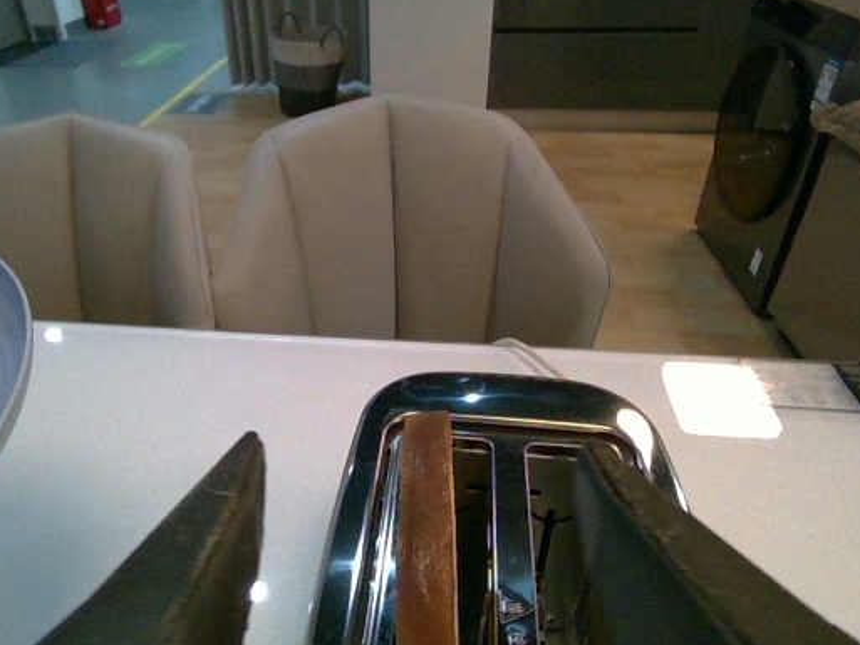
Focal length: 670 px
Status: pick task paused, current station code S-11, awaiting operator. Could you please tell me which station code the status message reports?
The reported station code is S-11.
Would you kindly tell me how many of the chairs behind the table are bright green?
None; the chairs are beige.
Going 40 centimetres along the direction the fingers point: short of the single chrome toaster @ (545, 396) still?
no
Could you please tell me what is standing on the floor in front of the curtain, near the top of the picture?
It is a two-tone basket with dark handles.
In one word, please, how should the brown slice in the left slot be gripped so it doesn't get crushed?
Gently
